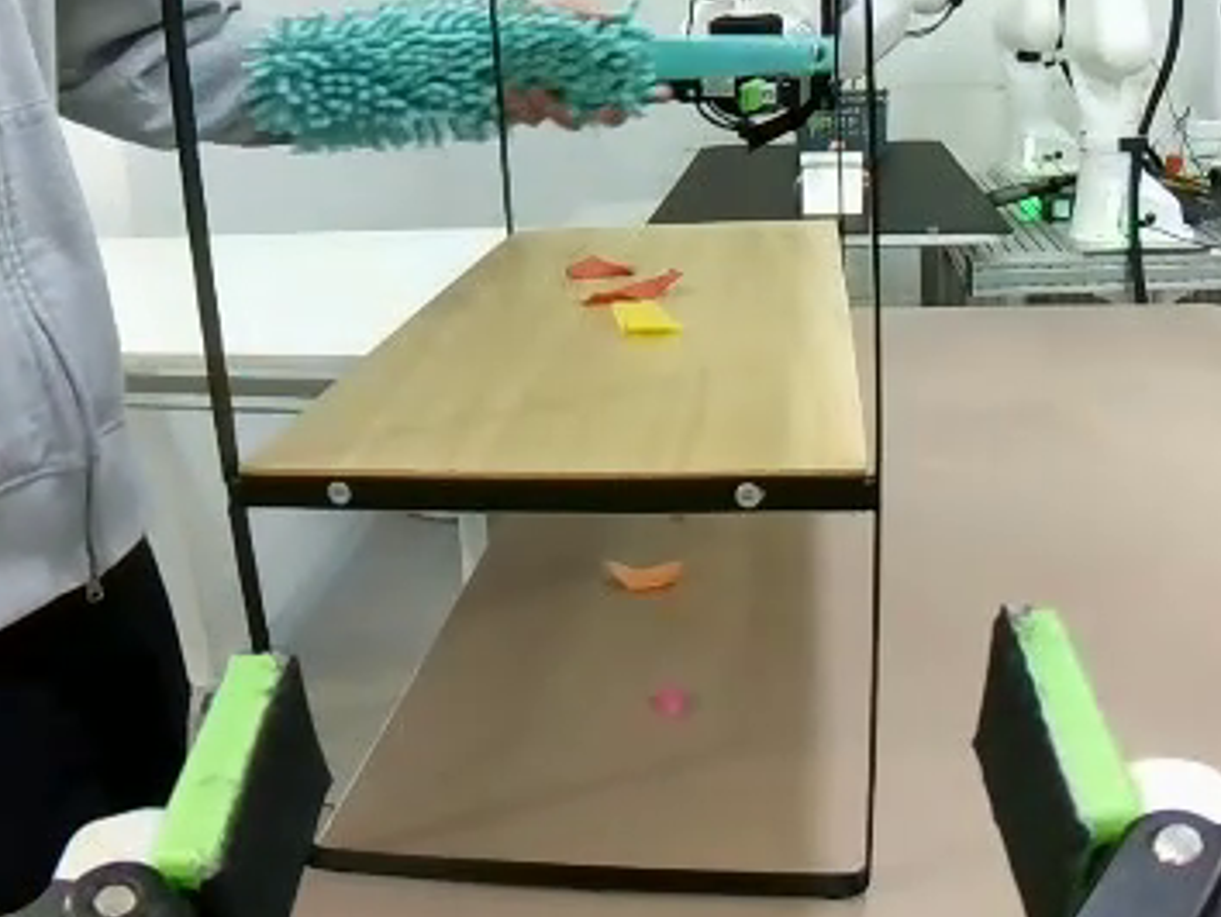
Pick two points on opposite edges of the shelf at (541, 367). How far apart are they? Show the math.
Physical size ≈ 19.6 cm
Endpoints: (353, 367), (867, 367)
Apparent size = 867 - 353 = 514 px
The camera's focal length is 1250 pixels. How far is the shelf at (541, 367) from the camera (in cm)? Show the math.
Depth = focal length · physical size / apparent size = 1250 · 19.6 / 514 = 47.7 cm
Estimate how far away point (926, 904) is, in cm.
37.5
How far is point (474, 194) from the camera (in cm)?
408.1
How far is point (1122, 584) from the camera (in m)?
0.577
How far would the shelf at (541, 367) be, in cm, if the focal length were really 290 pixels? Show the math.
Depth = focal length · physical size / apparent size = 290 · 19.6 / 514 = 11.1 cm
